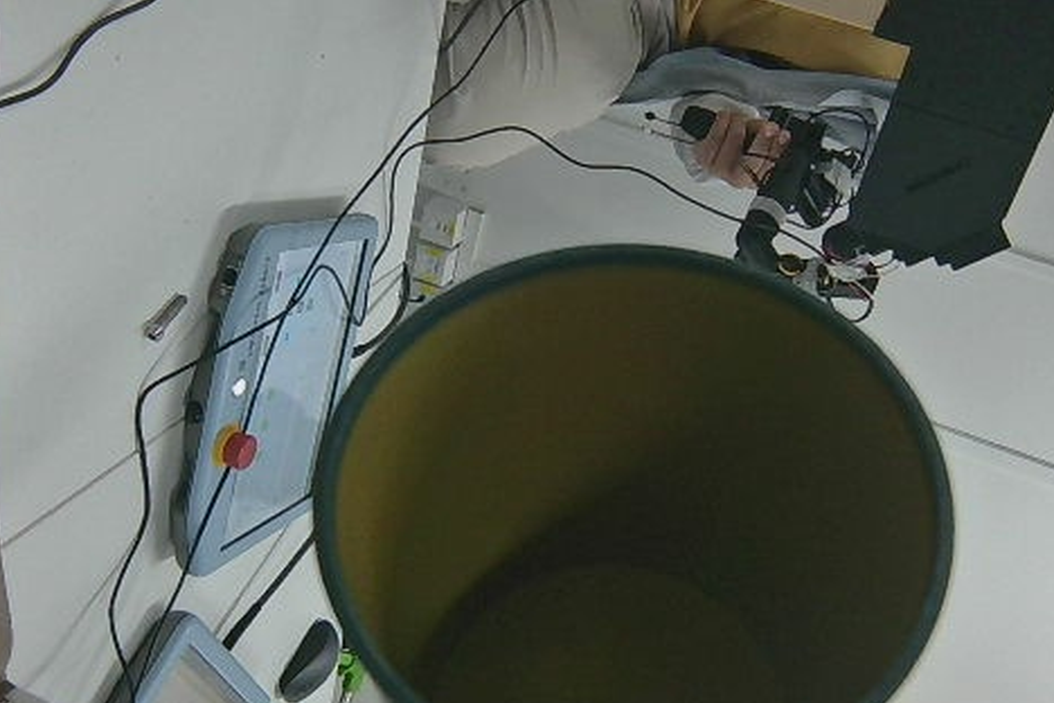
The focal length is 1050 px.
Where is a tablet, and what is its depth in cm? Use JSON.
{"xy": [278, 408], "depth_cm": 89.7}
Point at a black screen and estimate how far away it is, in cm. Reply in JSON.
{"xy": [998, 34], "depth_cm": 80.4}
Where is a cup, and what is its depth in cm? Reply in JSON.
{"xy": [633, 595], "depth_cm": 19.0}
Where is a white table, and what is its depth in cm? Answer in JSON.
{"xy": [134, 167], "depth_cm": 64.9}
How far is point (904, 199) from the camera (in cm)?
87.5
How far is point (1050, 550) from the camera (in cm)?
238.7
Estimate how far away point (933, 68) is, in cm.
82.8
